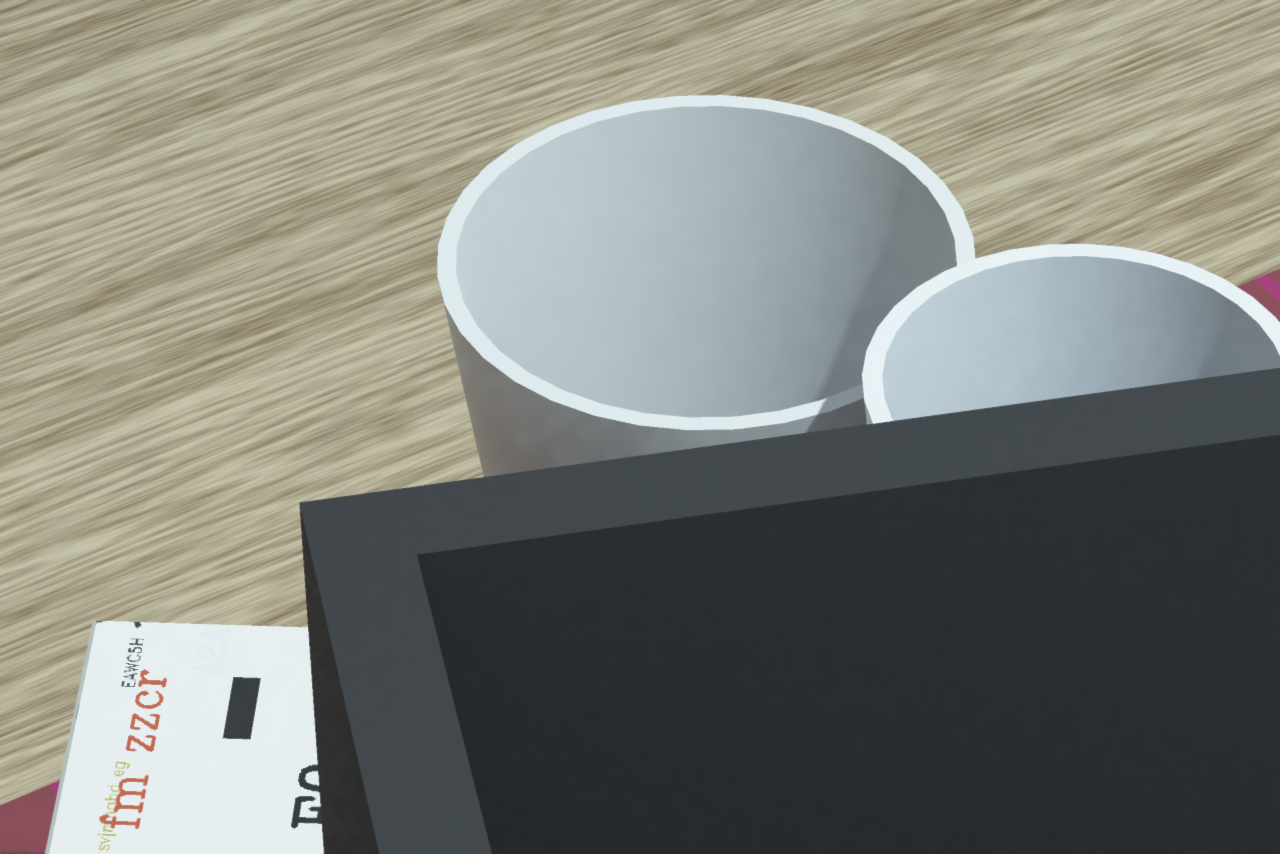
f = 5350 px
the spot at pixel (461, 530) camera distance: 0.684 m
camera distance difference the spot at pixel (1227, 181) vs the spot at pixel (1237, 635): 1.439 m
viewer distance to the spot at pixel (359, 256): 2.127 m
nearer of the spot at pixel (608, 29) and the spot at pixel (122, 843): the spot at pixel (122, 843)
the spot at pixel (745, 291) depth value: 0.903 m
